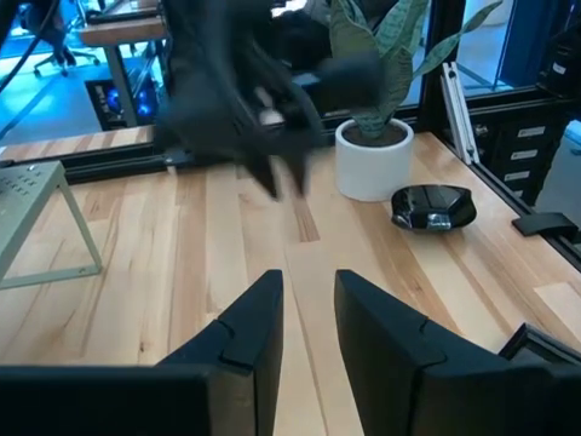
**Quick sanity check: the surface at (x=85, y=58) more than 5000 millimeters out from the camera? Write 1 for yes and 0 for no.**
0

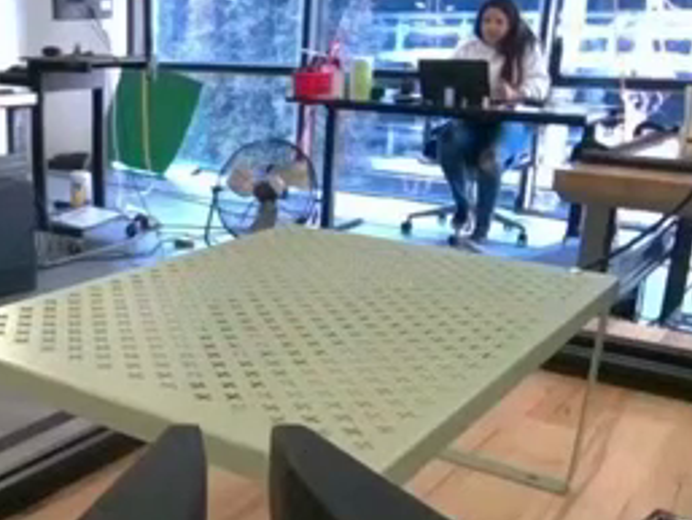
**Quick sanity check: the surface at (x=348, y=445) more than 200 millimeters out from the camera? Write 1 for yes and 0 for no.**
1

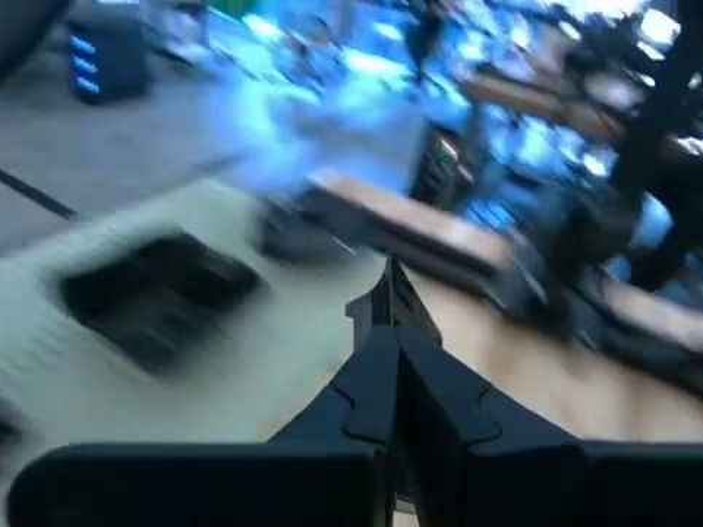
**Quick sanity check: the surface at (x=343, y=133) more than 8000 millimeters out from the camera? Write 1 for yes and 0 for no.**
0

